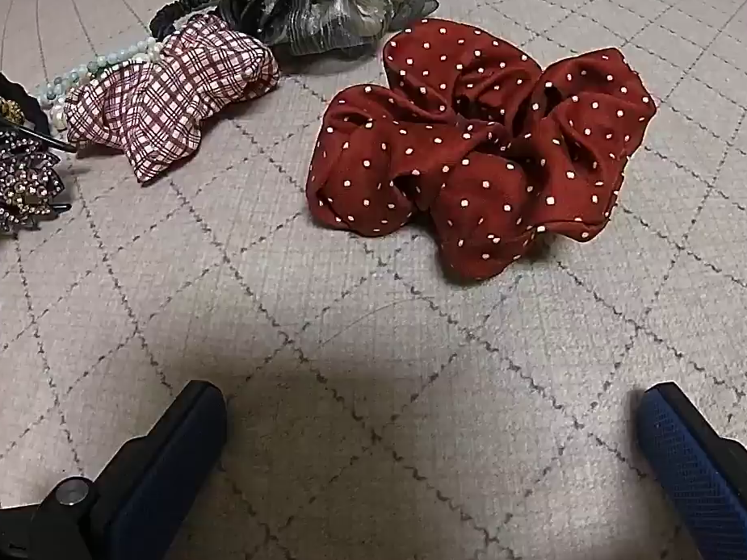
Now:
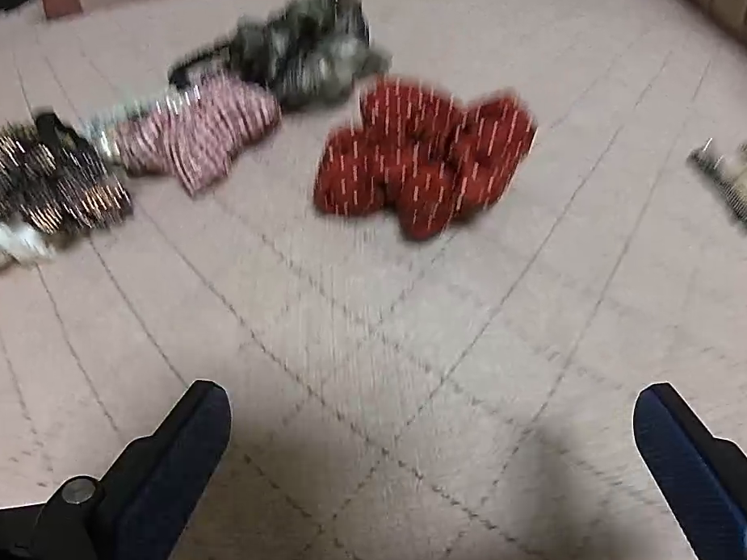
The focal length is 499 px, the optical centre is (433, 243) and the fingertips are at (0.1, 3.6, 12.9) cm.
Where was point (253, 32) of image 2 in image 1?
out of view
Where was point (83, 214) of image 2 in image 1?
[1, 207]
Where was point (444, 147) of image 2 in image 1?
[512, 127]
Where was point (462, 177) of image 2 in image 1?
[541, 179]
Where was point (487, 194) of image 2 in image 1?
[582, 210]
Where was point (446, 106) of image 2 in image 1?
[515, 64]
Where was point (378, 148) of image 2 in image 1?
[407, 123]
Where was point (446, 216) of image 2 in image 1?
[512, 244]
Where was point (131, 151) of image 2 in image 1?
[73, 120]
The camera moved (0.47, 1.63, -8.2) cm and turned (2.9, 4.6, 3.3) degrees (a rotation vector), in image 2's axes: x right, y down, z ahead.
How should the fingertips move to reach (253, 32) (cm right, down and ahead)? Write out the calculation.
In image 1: out of view, so can't triangulate
Depth ≈ 26.0 cm
Right of the camera ≈ -10.6 cm
Down from the camera ≈ -12.4 cm
From the fingertips = (right, down, depth) - fingertips = (-10.6, -12.4, 26.0) - (0.1, 3.6, 12.9) = (-10.7, -16.0, 13.1) cm
Between the fingers? no
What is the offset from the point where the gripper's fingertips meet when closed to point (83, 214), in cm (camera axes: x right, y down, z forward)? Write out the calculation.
In image 1: (1, 207)
Lens distortion: too large to triangulate
Depth ≈ 19.7 cm
Right of the camera ≈ -16.9 cm
Down from the camera ≈ -1.4 cm
From the fingertips = (right, down, depth) - fingertips = (-16.9, -1.4, 19.7) - (0.1, 3.6, 12.9) = (-17.0, -5.0, 6.8) cm
Between the fingers? no
